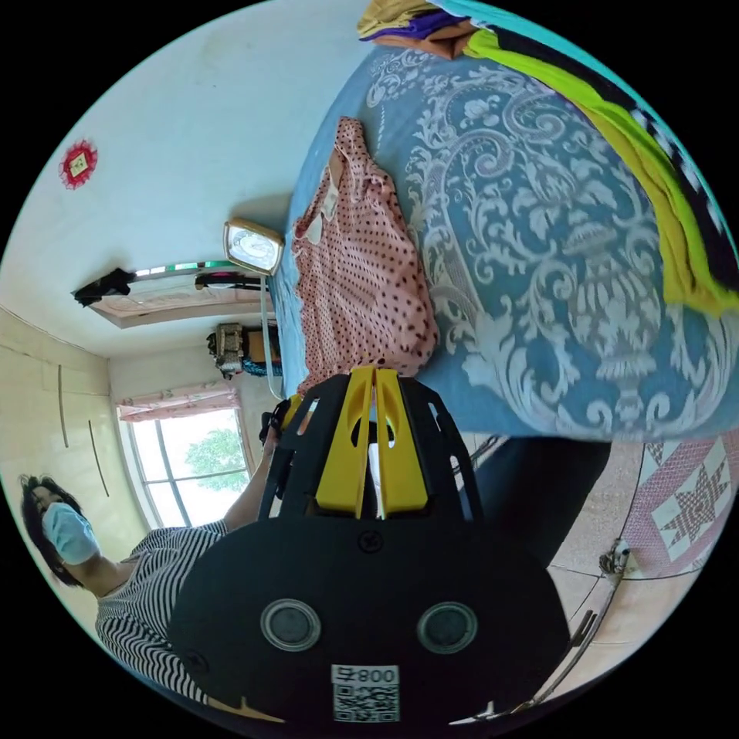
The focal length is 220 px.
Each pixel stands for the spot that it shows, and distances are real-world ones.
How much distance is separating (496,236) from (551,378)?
0.15m

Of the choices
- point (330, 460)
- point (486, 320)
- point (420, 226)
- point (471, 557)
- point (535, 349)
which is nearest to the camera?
point (471, 557)

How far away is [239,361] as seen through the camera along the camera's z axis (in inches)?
108.96

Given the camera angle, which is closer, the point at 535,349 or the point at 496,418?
the point at 535,349

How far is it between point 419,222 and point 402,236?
0.113 feet

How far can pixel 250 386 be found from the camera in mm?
3583

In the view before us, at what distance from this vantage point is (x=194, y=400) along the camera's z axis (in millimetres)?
2981

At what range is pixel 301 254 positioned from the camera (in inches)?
30.42

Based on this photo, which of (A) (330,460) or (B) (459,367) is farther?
(B) (459,367)

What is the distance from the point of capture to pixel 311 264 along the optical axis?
70.2 centimetres

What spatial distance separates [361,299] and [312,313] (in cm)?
33.6

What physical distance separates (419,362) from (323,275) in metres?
0.46

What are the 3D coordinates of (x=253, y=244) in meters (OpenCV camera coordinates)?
(-0.768, -0.833, 1.186)

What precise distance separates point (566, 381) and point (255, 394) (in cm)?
419.3

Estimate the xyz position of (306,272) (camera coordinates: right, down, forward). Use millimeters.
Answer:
(-238, -366, 751)

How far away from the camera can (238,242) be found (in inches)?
45.35

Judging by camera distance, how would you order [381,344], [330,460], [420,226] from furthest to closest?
[381,344]
[420,226]
[330,460]

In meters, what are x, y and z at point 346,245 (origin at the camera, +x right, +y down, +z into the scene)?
(-0.053, -0.283, 0.447)

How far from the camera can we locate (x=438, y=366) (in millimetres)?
272

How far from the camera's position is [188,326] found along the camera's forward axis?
2.35 metres

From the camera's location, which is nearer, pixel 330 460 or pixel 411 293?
pixel 330 460

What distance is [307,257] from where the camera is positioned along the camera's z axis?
0.74 metres

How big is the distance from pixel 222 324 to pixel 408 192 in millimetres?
3174
